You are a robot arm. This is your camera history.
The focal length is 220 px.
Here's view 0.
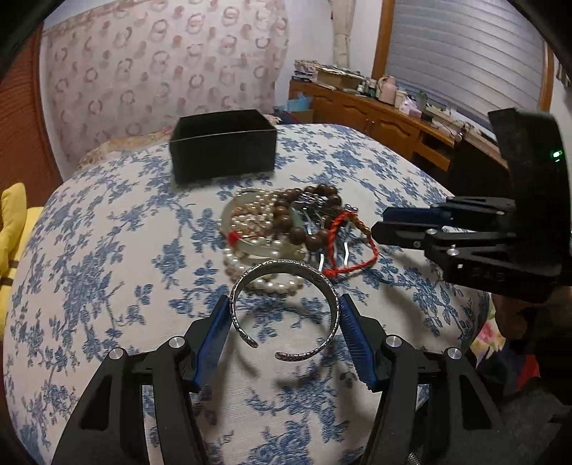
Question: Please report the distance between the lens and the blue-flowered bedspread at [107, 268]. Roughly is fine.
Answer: 15 cm

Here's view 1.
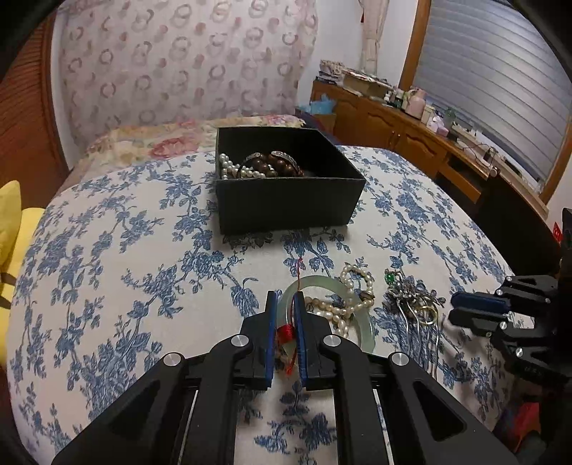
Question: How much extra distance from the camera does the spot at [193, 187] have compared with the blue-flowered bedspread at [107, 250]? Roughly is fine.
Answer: 8 cm

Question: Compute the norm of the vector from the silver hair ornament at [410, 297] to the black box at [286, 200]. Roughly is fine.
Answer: 13 cm

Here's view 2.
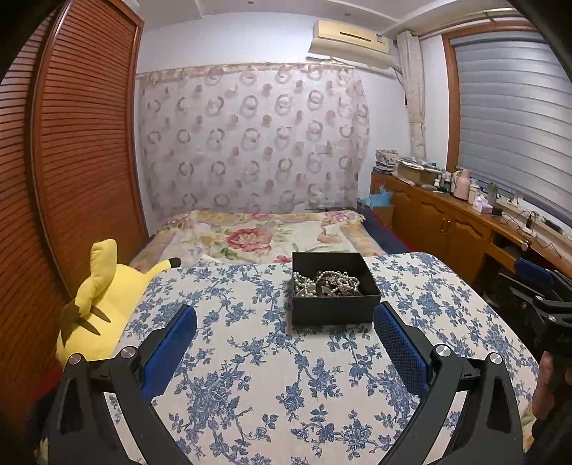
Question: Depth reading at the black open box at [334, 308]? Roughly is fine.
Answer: 30 cm

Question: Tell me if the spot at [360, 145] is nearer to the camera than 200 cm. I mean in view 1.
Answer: Yes

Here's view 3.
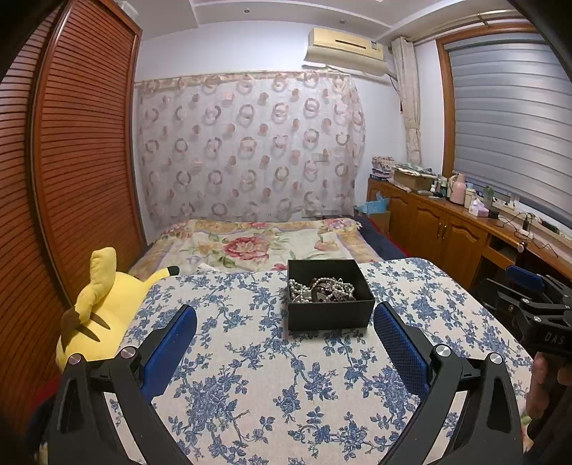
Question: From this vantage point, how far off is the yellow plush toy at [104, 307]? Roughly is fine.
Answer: 42 cm

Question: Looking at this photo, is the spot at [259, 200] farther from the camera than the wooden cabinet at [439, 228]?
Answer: Yes

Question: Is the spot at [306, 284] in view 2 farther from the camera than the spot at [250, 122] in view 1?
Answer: No

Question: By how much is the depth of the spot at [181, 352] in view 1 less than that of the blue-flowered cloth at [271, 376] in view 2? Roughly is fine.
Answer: 12 cm

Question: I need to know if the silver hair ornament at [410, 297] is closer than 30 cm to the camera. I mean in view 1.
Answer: Yes

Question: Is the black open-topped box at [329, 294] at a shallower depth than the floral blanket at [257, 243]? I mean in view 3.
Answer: Yes

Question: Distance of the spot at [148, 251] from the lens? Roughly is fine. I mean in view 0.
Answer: 17 cm

